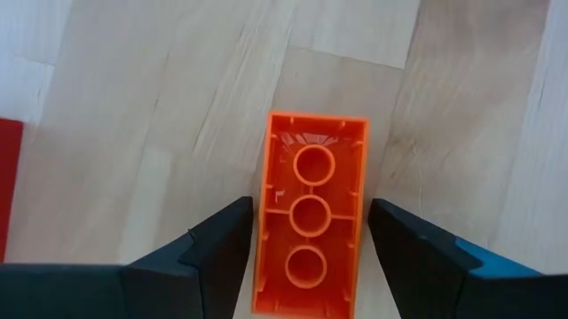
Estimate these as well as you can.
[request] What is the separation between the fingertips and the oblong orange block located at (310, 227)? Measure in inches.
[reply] 0.6 inches in a straight line.
